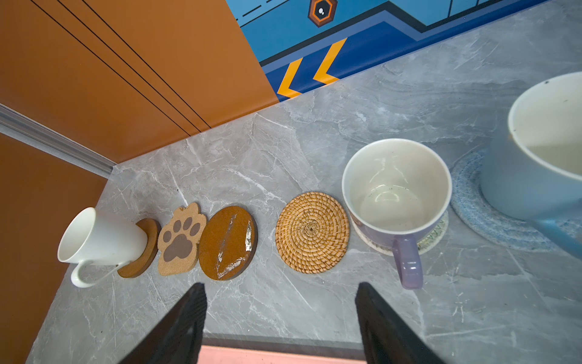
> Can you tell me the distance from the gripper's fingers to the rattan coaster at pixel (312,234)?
about 193 millimetres
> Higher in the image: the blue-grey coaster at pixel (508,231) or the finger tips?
the blue-grey coaster at pixel (508,231)
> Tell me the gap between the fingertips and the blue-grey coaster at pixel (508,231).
about 246 millimetres
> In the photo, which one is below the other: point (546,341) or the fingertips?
point (546,341)
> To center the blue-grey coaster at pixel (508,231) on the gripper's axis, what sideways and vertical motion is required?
right 223 millimetres; down 48 millimetres
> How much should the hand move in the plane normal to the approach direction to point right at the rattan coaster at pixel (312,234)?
right 42 millimetres; down 106 millimetres
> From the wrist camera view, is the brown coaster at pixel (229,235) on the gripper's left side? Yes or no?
yes
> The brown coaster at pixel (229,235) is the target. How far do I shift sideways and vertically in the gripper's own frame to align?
left 85 millimetres; down 141 millimetres
